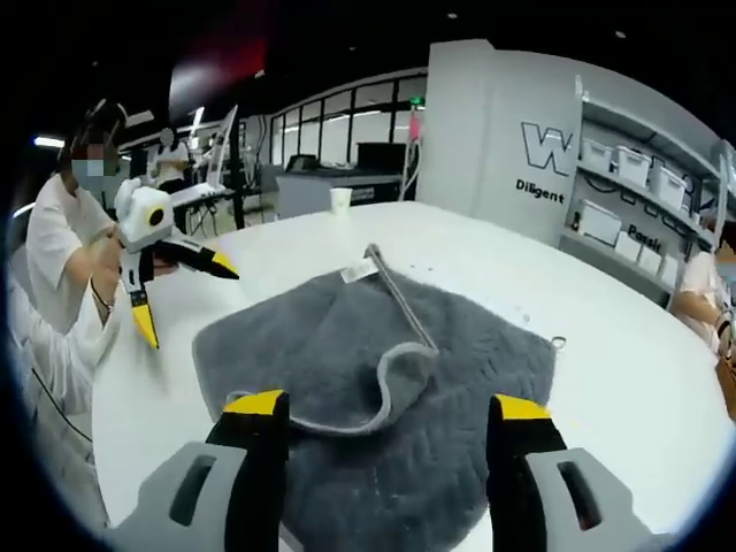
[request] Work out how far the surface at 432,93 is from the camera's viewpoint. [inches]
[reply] 80.6 in, roughly.
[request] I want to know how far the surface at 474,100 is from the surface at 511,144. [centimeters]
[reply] Just about 61.6 cm.
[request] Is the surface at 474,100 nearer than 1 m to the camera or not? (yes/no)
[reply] No
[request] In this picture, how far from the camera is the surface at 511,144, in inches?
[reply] It's roughly 75.1 in from the lens.
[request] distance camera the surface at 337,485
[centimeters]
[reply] Depth: 13.0 cm.
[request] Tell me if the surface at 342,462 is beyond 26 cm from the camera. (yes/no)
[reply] No
